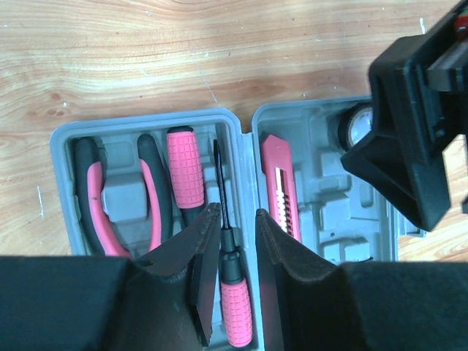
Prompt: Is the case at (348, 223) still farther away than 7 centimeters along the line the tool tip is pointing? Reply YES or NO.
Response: NO

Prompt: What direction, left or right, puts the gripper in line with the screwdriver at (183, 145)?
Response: I'm going with left.

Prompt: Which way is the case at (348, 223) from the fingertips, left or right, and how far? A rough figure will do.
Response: Around 9 centimeters right.

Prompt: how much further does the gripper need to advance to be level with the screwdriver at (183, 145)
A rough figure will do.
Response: Still 6 centimeters.

